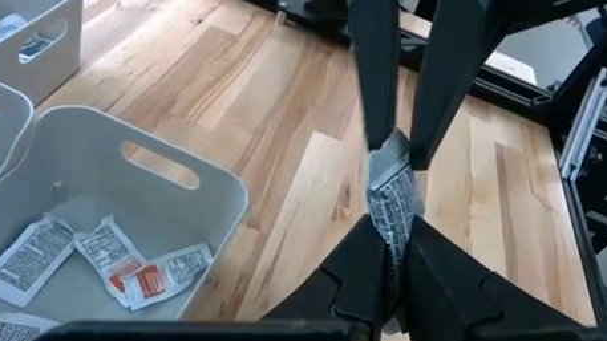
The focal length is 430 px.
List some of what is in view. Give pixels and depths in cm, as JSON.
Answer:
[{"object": "grey bin", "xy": [210, 178], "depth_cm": 28.9}]

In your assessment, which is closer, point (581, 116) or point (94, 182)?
point (94, 182)

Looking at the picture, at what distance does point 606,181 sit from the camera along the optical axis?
1.961 ft

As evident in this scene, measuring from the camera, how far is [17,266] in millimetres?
285

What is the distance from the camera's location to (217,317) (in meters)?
0.300

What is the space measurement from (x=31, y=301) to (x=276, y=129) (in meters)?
0.247

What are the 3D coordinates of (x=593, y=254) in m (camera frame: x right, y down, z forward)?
(0.313, 0.091, 0.431)

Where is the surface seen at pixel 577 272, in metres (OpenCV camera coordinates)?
(0.279, 0.105, 0.409)

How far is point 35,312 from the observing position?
0.903 feet

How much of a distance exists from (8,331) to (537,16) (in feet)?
0.998

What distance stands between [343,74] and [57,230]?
0.360m

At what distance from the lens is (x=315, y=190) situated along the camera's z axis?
0.400 meters

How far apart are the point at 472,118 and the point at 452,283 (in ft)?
1.743

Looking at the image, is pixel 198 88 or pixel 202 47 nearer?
pixel 198 88

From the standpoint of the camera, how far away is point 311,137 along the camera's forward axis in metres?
0.448

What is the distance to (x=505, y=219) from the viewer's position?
1.437ft

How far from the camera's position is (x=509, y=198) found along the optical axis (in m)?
0.463

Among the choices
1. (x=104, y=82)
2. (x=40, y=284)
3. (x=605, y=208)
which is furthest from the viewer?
(x=605, y=208)
